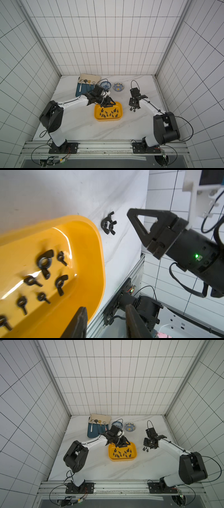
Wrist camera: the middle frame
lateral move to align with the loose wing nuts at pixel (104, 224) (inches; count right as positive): 0.3
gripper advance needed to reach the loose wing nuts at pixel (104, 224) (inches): 7.9
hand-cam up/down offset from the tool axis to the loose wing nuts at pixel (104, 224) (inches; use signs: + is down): -0.6
